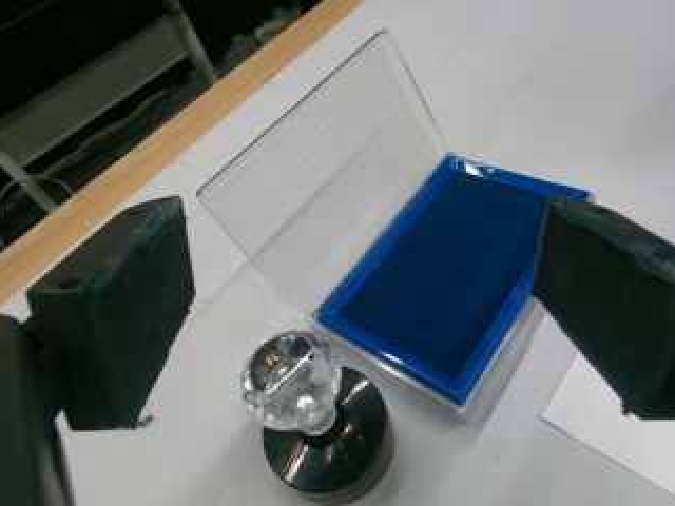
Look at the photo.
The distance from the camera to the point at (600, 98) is 302 mm.
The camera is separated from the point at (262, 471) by 202 mm.
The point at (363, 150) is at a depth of 247 mm.
